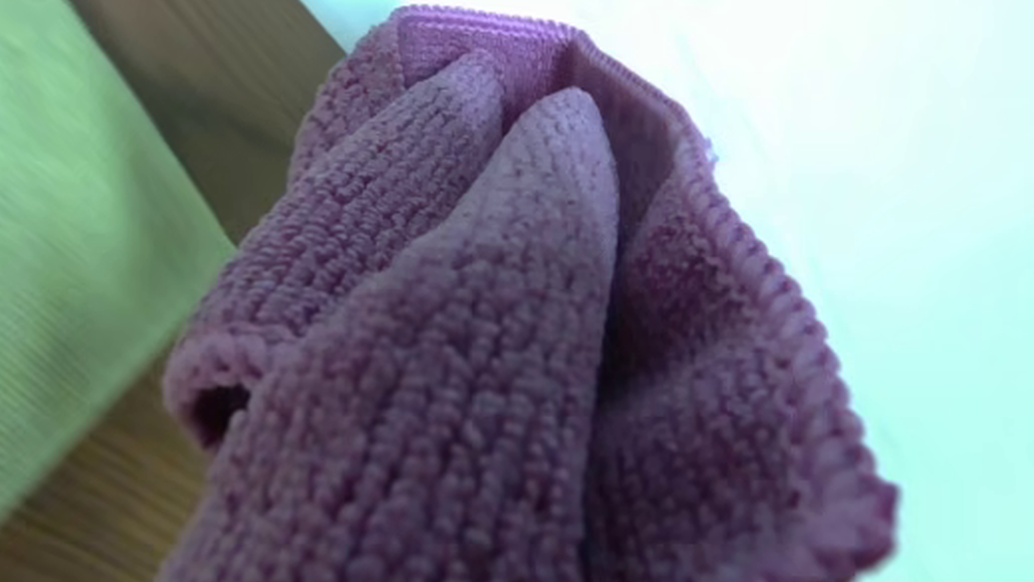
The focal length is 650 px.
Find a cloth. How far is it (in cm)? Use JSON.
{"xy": [505, 385], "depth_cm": 6.3}
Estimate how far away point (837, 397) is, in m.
0.06
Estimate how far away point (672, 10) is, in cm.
30.6
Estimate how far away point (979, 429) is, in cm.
44.2
